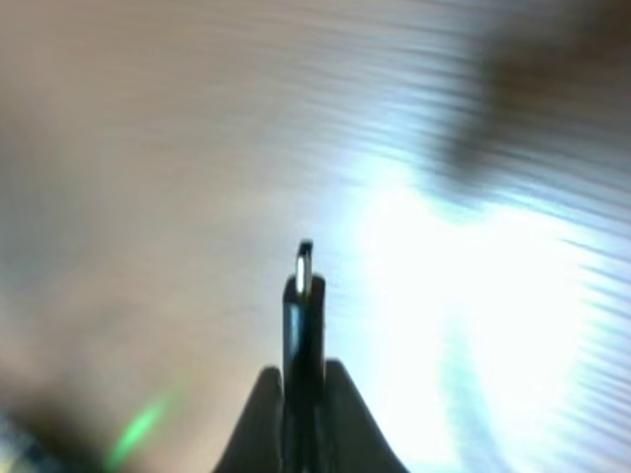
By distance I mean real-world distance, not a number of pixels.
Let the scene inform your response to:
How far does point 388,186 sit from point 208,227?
0.073 meters

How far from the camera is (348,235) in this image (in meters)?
0.142

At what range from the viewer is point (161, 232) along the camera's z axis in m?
0.187

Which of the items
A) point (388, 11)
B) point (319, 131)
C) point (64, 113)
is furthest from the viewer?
point (64, 113)

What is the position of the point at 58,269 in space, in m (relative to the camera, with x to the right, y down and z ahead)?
(-0.137, 0.017, 0.249)

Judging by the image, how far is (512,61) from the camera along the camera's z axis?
0.323 ft

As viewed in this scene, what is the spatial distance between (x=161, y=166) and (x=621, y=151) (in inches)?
5.30

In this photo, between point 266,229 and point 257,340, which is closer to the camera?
point 266,229

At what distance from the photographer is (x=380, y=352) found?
16.0 centimetres

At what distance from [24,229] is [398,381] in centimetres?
20.7

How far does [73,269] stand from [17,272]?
69mm

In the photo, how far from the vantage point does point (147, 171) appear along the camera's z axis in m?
0.172

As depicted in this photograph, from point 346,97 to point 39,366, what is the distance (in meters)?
0.337

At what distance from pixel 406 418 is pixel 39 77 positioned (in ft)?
0.608

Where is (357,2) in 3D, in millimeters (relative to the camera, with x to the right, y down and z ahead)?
(9, -53, 107)

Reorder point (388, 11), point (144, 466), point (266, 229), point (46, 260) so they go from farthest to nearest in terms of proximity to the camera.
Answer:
point (144, 466) → point (46, 260) → point (266, 229) → point (388, 11)

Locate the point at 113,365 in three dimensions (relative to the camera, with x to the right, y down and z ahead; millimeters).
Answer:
(-117, 75, 275)

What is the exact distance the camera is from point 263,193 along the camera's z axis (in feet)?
0.492

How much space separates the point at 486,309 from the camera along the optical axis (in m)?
0.132

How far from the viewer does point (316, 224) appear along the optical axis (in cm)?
14.6

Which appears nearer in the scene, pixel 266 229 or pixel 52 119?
pixel 266 229

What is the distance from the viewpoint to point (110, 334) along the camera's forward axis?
25.7 centimetres

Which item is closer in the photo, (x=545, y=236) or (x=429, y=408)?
(x=545, y=236)
